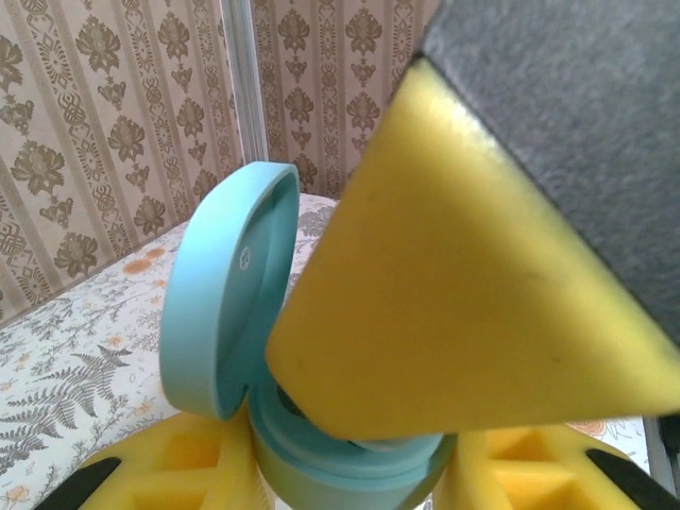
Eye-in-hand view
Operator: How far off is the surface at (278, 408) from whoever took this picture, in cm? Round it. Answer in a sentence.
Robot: The surface at (278, 408) has a depth from the camera of 7 cm.
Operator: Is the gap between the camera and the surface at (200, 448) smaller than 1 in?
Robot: Nope.
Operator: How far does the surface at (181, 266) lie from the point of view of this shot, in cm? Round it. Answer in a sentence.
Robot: The distance between the lens and the surface at (181, 266) is 5 cm.
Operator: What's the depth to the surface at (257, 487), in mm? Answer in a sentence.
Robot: Measured from the camera, the surface at (257, 487) is 68 mm away.
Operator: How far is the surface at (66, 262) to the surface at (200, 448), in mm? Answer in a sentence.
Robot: The vector from the surface at (66, 262) to the surface at (200, 448) has a length of 671 mm.
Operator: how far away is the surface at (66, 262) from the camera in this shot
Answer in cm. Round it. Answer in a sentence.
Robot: Looking through the camera, the surface at (66, 262) is about 61 cm away.
